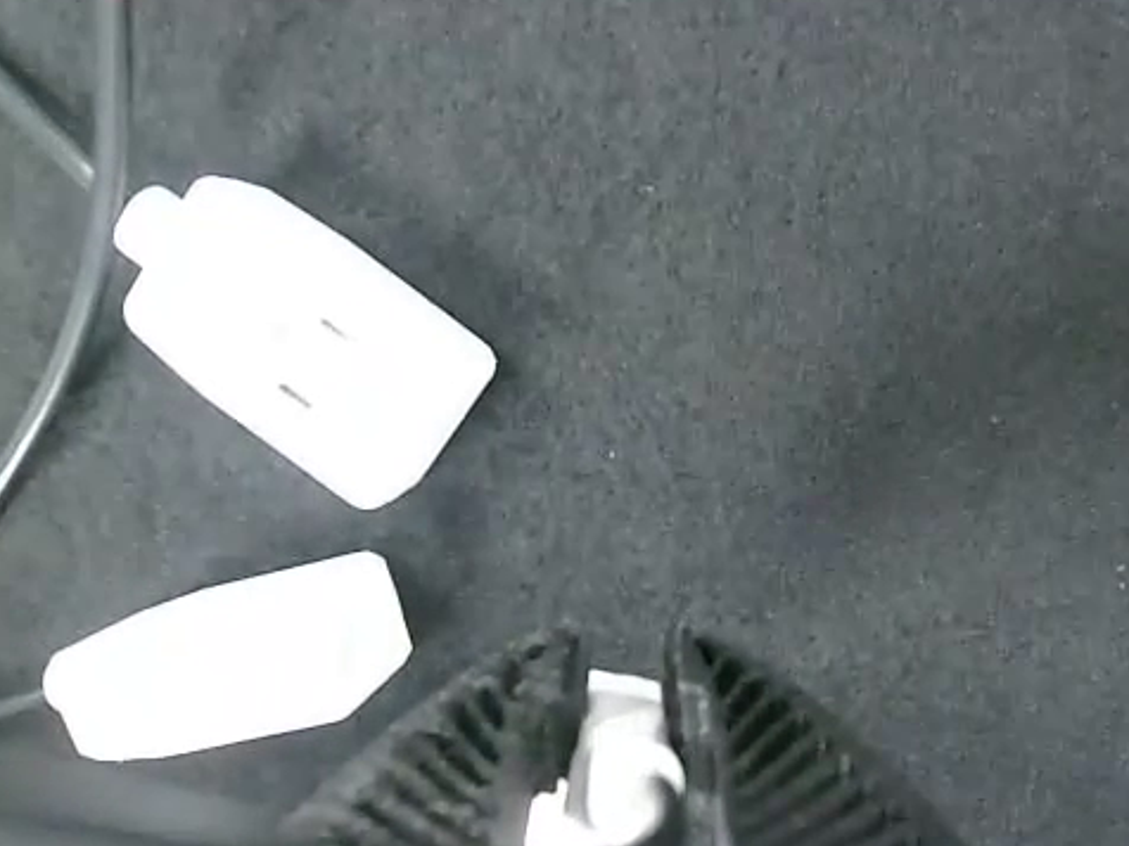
> How wide does the hand have to open to take the white plug located at x=290, y=330? [cm]
3.2
> What's the end-to-end length of the white plug located at x=290, y=330? [cm]
6.1
> depth of the white plug located at x=290, y=330
[cm]
16.2
